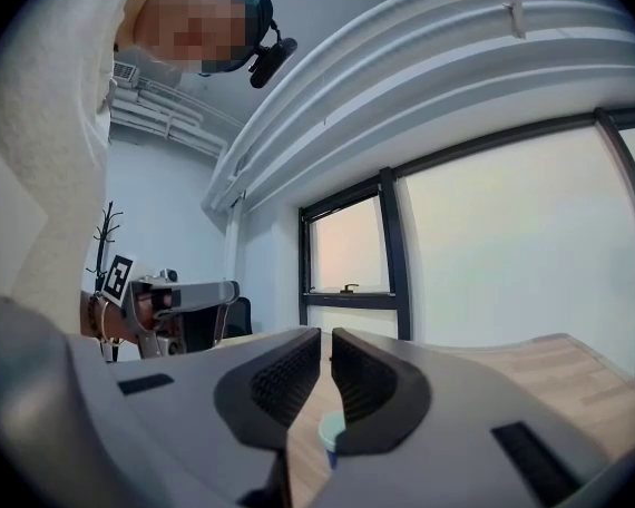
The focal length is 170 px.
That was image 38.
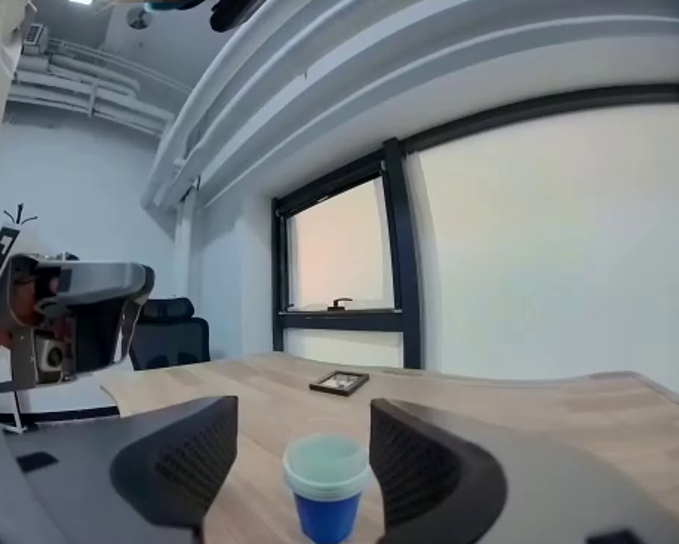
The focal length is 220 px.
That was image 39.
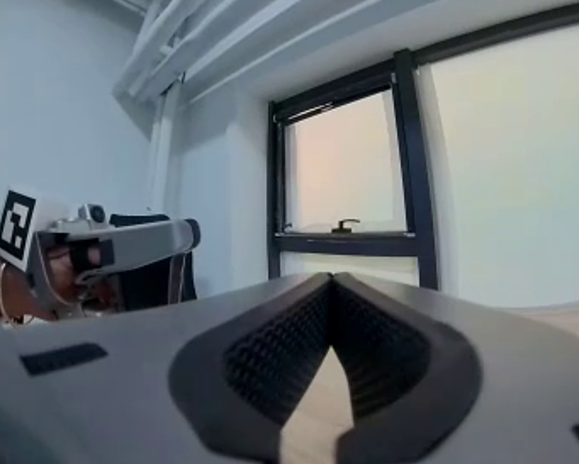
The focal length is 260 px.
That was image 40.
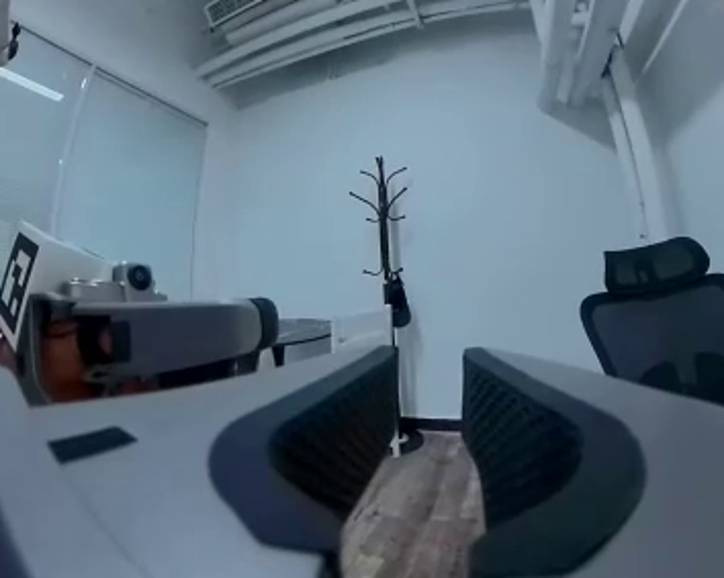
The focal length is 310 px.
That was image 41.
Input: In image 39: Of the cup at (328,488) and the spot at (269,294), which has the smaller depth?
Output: the cup at (328,488)
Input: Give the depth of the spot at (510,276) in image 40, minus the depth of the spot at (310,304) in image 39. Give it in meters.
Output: -0.59 meters
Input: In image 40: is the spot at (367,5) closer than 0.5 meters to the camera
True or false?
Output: false
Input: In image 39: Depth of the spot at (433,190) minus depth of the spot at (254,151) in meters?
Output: -0.29 meters
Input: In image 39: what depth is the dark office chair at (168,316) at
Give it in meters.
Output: 1.08 meters
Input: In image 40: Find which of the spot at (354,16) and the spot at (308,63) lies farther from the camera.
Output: the spot at (308,63)
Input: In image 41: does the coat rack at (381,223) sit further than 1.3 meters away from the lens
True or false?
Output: true
